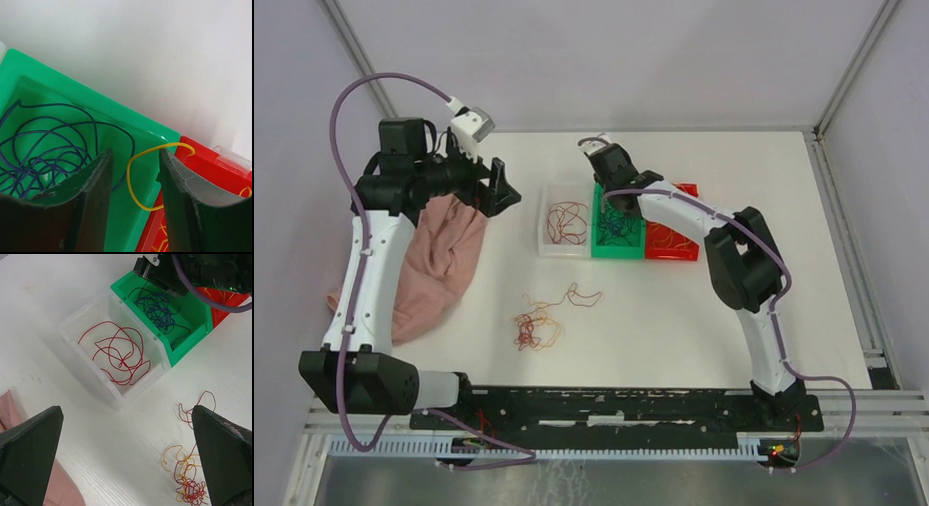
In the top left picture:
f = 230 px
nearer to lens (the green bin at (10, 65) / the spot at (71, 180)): The spot at (71, 180)
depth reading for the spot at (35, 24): 0.188 metres
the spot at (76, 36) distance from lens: 0.202 metres
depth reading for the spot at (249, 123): 0.310 metres
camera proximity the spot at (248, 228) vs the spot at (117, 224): The spot at (248, 228)
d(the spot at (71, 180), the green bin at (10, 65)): 0.066 metres
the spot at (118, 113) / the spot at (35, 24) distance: 0.111 metres
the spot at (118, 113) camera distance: 0.143 metres
